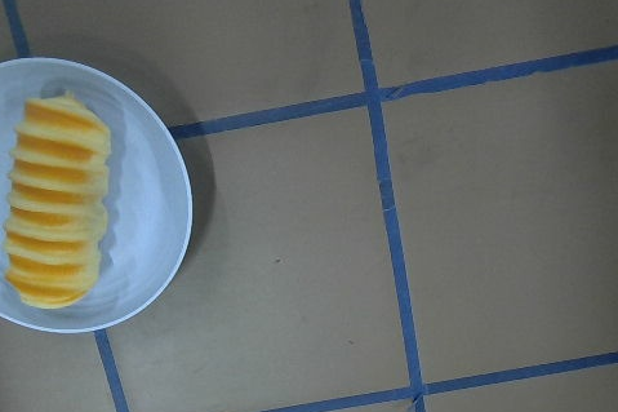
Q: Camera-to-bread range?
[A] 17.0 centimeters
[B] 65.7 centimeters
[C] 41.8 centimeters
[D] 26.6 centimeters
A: C
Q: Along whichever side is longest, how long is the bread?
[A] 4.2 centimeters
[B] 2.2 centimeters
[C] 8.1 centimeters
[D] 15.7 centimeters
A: D
